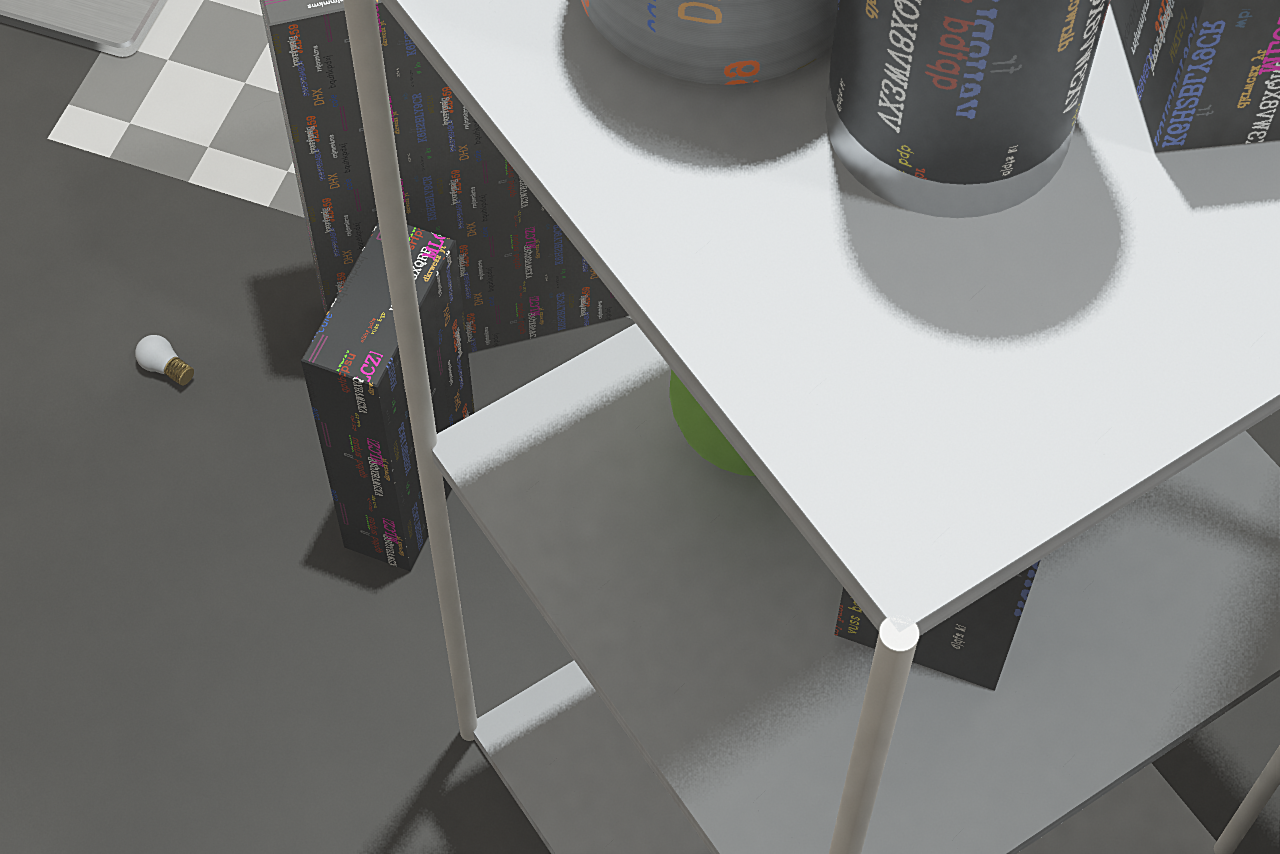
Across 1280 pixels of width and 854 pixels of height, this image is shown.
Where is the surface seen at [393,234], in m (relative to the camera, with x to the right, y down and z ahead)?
(-0.083, -0.065, 0.768)

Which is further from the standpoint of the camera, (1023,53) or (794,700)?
(794,700)

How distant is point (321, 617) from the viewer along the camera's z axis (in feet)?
3.892

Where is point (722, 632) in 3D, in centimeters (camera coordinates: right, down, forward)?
(3.1, 7.7, 85.6)

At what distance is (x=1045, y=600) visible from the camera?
86.4cm

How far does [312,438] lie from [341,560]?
77 mm

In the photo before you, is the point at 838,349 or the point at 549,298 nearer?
the point at 838,349

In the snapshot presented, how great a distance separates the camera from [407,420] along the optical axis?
3.612ft

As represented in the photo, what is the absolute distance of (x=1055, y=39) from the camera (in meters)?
0.545

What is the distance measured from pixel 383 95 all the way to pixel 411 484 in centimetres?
46.0

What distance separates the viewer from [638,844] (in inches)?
43.85

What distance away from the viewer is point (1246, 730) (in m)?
1.158

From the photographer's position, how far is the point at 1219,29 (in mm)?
570

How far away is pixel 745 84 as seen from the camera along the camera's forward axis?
62.5 centimetres

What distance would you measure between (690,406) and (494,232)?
350mm

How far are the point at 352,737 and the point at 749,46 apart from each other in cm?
63.1

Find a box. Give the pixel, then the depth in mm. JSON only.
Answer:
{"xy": [376, 397], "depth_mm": 1046}

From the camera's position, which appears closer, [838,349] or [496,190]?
[838,349]
